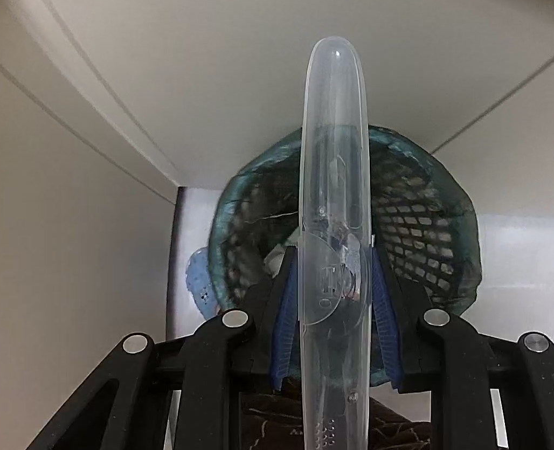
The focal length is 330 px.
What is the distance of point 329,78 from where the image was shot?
0.13 metres

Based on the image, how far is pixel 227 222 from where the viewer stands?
323 mm

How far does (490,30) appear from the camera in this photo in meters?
0.15

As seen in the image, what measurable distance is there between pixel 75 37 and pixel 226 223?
0.23 m

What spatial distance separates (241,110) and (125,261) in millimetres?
332

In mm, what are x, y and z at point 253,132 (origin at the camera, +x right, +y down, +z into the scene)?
(-30, -111, 394)

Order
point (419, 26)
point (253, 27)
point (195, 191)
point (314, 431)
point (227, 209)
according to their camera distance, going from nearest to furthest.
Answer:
point (314, 431)
point (419, 26)
point (253, 27)
point (227, 209)
point (195, 191)

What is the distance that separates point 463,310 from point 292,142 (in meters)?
0.26

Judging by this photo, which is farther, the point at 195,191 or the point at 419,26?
the point at 195,191

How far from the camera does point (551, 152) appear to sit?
31.4cm

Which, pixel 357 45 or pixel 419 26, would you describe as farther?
pixel 357 45

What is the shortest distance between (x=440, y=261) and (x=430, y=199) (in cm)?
7.8

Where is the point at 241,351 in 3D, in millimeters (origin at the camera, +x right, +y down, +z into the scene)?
(-9, 31, 77)

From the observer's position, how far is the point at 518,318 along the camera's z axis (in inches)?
29.06

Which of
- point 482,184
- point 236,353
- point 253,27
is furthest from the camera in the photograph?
point 482,184

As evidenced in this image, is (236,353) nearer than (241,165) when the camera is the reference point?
Yes

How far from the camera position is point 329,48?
133 mm

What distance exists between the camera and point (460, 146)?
0.35 metres

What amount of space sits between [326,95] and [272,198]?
0.26m

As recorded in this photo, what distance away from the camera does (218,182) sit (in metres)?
0.68

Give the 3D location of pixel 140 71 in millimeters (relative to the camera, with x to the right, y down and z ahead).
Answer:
(-133, -136, 270)

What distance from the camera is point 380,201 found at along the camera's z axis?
17.42 inches
